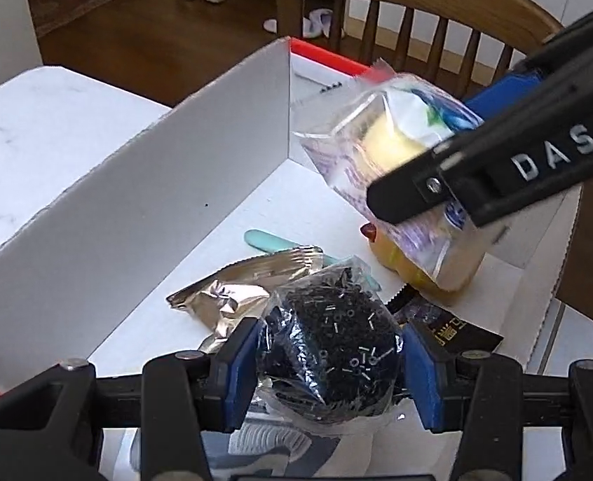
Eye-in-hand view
Q1. quick q: the white cardboard box at column 169, row 187 farther from cam than point column 584, row 134? Reply YES or NO.
A1. YES

Q2. please estimate depth for point column 188, row 460
[inches]
A2. Looks like 2.7 in.

Q3. point column 327, row 199 vs point column 587, row 416, which is further away
A3. Point column 327, row 199 is more distant.

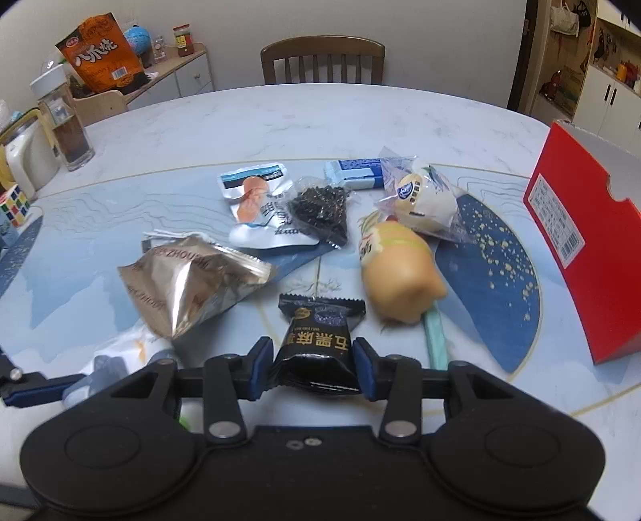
Q4. quick q: the wooden chair at column 322, row 46 farther from cam than the bread packet at column 421, row 200? Reply YES or NO.
A4. YES

Q5. please estimate depth for the small black snack packet at column 319, row 341
[inches]
A5. Looks like 5.1 in.

Q6. point column 286, row 243 vs the gold foil bag at column 188, row 281, which is further away
A6. Point column 286, row 243 is more distant.

